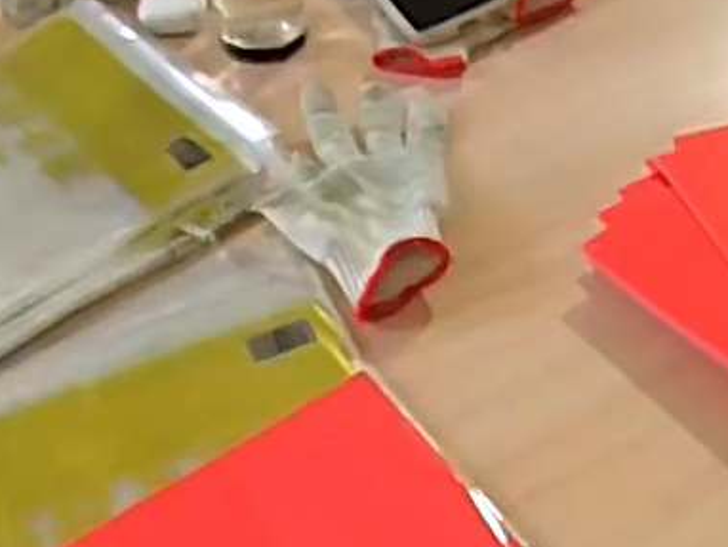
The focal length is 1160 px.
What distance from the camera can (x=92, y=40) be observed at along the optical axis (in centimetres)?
81.9

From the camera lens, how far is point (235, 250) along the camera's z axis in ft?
2.258

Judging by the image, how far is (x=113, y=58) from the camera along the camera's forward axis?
80.6 cm

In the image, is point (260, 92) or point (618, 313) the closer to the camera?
point (618, 313)

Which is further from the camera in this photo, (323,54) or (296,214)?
(323,54)

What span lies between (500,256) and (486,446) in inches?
5.03

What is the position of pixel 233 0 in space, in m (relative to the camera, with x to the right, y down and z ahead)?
(-0.091, -0.190, 0.817)

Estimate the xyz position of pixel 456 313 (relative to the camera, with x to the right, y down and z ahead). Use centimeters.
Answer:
(5.3, 2.3, 65.8)

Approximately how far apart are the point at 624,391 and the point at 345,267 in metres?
0.172

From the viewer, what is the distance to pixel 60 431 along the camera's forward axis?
0.620 m

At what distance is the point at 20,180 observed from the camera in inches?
29.37

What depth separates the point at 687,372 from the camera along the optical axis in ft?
2.018

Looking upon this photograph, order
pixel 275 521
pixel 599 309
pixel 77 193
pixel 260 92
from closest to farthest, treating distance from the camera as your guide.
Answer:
pixel 275 521 < pixel 599 309 < pixel 77 193 < pixel 260 92

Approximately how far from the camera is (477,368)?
636 mm

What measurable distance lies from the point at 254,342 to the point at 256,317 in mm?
17

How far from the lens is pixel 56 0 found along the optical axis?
884 millimetres

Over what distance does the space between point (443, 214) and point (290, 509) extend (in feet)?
0.685

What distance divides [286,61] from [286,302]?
0.796ft

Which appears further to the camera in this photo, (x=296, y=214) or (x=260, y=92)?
(x=260, y=92)

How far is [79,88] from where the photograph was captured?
791 millimetres

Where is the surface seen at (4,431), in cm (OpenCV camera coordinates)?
(-18.7, 8.3, 62.2)

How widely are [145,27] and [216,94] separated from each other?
112mm

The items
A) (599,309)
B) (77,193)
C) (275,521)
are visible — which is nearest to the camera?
(275,521)
